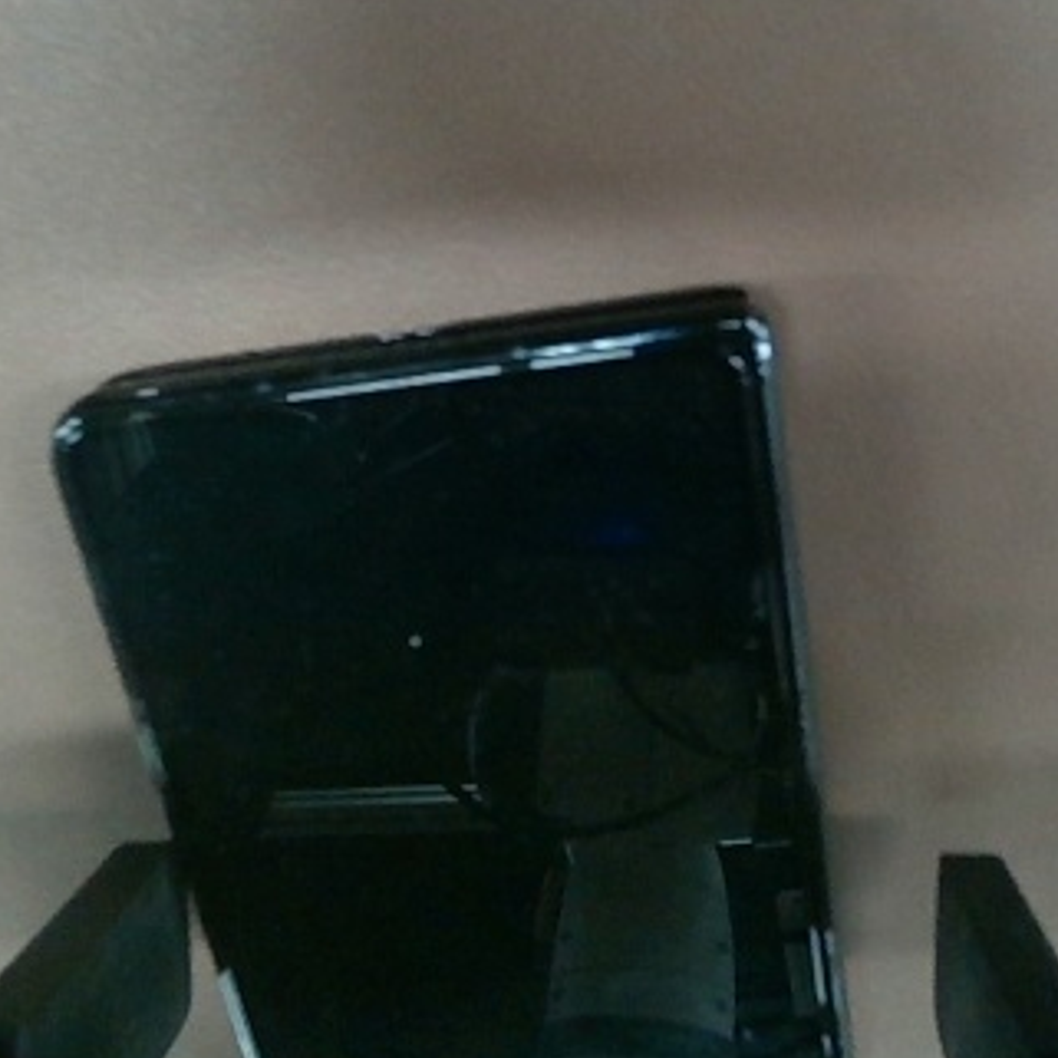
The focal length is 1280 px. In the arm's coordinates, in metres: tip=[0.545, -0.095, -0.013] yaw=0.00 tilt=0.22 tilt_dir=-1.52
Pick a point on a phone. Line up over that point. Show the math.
Phone: at (436, 578)
Spot straight below the gripper: (573, 881)
Error right in the picture ≈ -0.011 m
Error up in the picture ≈ 0.052 m
Picture right, in the arm's axes = (cos(yaw), sin(yaw)) = (cos(0.00), sin(0.00)) = (1.000, 0.000)
Picture up, in the arm's axes = (-sin(yaw), cos(yaw)) = (0.000, 1.000)
Move = error right × picture right + error up × picture up = -0.011 × (1.000, 0.000) + 0.052 × (0.000, 1.000) = (-0.011, 0.052) m
Target = tip + move = (0.545, -0.095) + (-0.011, 0.052) = (0.534, -0.043) m
Length of the move = √((-0.011)² + 0.052²) = 0.053 m
Lined up to begin with (within 0.02 m)? 0.053 ≥ 0.02, so no
